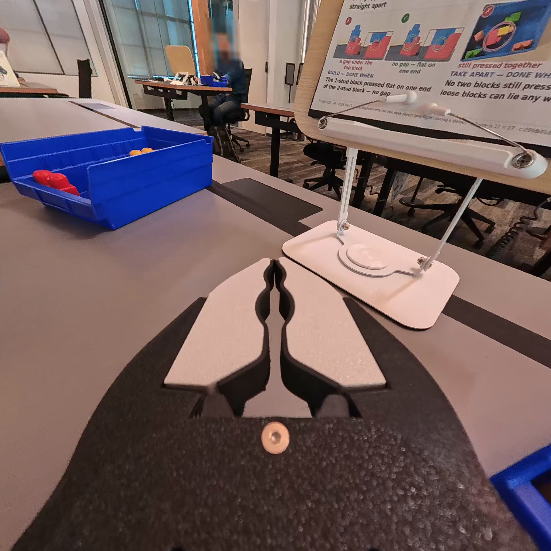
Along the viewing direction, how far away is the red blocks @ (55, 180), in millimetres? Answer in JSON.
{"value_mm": 388}
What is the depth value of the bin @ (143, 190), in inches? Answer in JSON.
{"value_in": 15.6}
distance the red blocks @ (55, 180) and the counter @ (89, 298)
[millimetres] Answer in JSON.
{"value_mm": 272}
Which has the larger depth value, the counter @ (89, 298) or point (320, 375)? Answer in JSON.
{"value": "counter @ (89, 298)"}
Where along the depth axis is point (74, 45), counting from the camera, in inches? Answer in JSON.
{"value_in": 185.3}
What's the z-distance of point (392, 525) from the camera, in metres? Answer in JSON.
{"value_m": 0.039}
